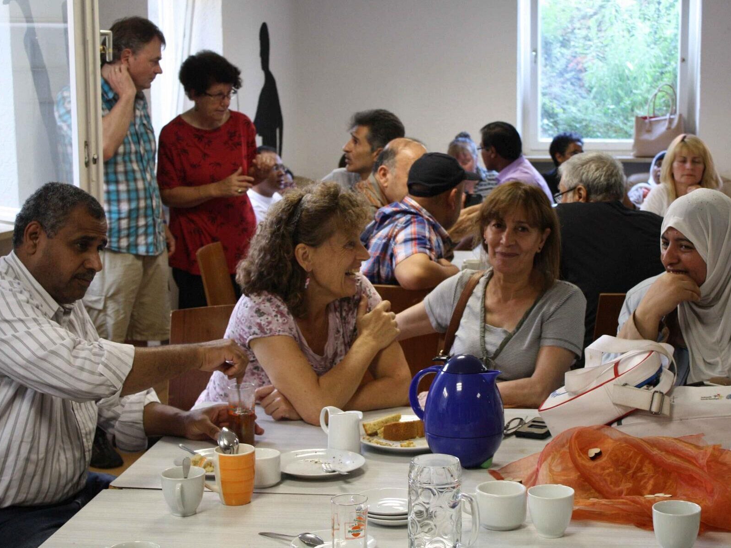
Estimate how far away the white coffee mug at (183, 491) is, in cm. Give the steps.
Endpoints: (181, 466), (181, 517)
Physical size ≈ 8.6 cm
Size in the image = 517 - 466 = 51 px
Focal length ≈ 850 px
Depth = focal length × physical size / size in the image = 850 × 8.6 / 51 = 143.3 cm
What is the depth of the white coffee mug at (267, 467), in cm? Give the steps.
Endpoints: (268, 448), (267, 487)
Physical size ≈ 7.4 cm
Size in the image = √((268 - 267)² + (487 - 448)²) = 39 px
Depth = focal length × physical size / size in the image = 850 × 7.4 / 39 = 161.3 cm
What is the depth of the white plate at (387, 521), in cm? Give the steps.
Endpoints: (367, 519), (407, 521)
Physical size ≈ 6.6 cm
Size in the image = √((407 - 367)² + (521 - 519)²) = 40 px
Depth = focal length × physical size / size in the image = 850 × 6.6 / 40 = 140.2 cm
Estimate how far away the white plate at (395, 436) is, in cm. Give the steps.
Endpoints: (361, 440), (426, 442)
Physical size ≈ 13.8 cm
Size in the image = √((426 - 361)² + (442 - 440)²) = 65 px
Depth = focal length × physical size / size in the image = 850 × 13.8 / 65 = 180.5 cm
